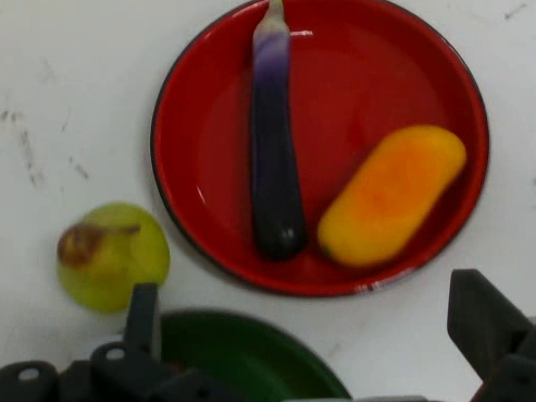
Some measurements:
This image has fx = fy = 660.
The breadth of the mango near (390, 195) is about 0.056 m.
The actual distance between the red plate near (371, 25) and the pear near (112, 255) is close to 0.278 m.
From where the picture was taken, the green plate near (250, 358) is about 0.450 m away.
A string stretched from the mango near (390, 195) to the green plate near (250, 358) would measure 0.145 m.
